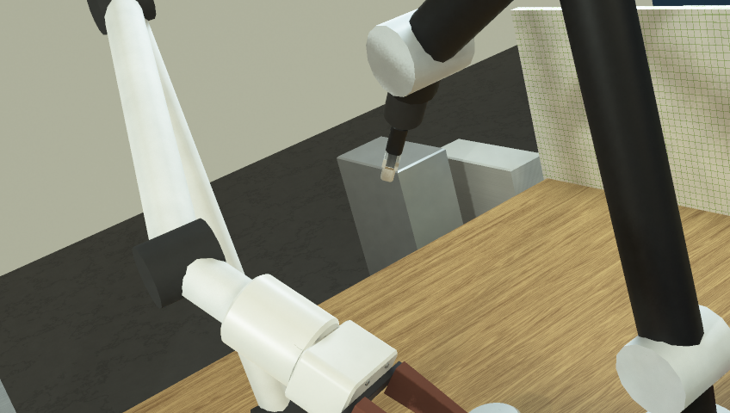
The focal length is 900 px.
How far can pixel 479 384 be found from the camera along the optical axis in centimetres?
137.0

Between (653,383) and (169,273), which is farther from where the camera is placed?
(653,383)

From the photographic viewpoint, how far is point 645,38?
1.646 metres

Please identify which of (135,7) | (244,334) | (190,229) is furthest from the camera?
(135,7)

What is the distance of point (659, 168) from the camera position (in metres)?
0.966

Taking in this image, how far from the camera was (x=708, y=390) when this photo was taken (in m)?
1.055

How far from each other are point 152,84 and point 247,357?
0.330 meters

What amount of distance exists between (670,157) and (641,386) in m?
0.765

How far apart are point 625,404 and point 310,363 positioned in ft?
2.332

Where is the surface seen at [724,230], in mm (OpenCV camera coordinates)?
(645, 42, 1613)

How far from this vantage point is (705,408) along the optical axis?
3.480ft

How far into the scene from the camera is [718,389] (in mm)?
1217

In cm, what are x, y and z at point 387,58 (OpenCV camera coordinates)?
(2.9, -19.0, 115.4)

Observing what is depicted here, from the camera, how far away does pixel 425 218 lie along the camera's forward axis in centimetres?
216.2

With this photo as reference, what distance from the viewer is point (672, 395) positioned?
3.368 ft

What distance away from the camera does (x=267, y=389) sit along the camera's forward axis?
114.7cm

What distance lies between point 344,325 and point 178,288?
139 mm

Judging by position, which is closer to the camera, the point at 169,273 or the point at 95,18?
the point at 169,273

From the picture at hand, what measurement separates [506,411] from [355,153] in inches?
45.64

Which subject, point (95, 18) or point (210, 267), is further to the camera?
point (95, 18)

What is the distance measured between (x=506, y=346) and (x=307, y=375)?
2.710ft

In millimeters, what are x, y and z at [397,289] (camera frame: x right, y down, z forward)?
(62, 159, 1726)

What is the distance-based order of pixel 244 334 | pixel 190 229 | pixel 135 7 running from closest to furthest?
pixel 244 334 < pixel 190 229 < pixel 135 7
